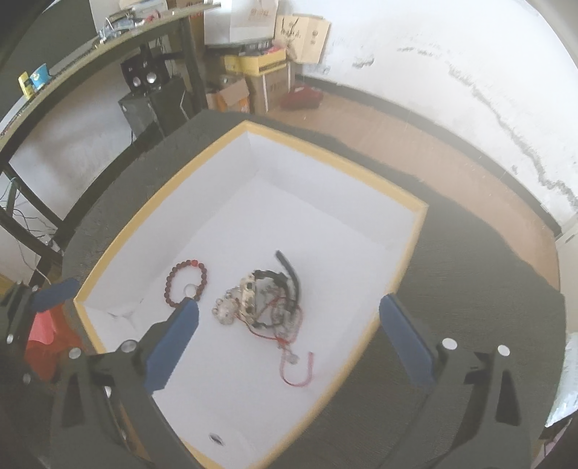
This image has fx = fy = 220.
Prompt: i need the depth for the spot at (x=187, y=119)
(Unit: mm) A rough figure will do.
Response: 894 mm or so.

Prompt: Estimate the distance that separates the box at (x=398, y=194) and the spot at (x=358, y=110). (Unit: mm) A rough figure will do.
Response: It's about 1332 mm.

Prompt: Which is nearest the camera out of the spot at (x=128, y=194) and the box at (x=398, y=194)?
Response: Pretty sure it's the box at (x=398, y=194).

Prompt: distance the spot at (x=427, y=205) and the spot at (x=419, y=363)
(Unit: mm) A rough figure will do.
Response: About 334 mm apart.

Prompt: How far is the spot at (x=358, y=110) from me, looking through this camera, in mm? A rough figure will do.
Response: It's roughly 1234 mm from the lens.

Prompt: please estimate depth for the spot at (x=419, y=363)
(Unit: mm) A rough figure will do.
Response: Approximately 63 mm.

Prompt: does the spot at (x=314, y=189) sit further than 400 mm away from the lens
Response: nope

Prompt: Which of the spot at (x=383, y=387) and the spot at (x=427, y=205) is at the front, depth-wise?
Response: Looks like the spot at (x=383, y=387).

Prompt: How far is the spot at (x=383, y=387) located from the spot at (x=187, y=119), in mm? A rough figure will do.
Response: About 1183 mm, straight-line.

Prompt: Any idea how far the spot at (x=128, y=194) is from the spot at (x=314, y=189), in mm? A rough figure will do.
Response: Close to 354 mm.

